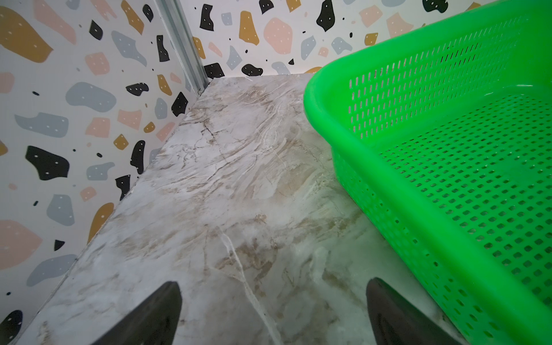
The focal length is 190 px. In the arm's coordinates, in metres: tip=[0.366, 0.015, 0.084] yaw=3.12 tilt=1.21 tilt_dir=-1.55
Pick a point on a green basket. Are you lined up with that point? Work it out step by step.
Green basket: at (430, 110)
Going straight down, the gripper lands at: (284, 317)
Offset right in the picture ≈ 0.195 m
Offset up in the picture ≈ 0.195 m
Picture right, in the arm's axes = (cos(yaw), sin(yaw)) = (cos(3.12), sin(3.12)) = (-1.000, 0.022)
Picture up, in the arm's axes = (-sin(yaw), cos(yaw)) = (-0.022, -1.000)
Move = offset right × picture right + offset up × picture up = 0.195 × (-1.000, 0.022) + 0.195 × (-0.022, -1.000) = (-0.199, -0.191) m
Goal = tip + move = (0.366, 0.015) + (-0.199, -0.191) = (0.167, -0.176) m
Length of the move = √((-0.199)² + (-0.191)²) = 0.276 m
Lined up (within 0.02 m)? 0.276 ≥ 0.02, so no
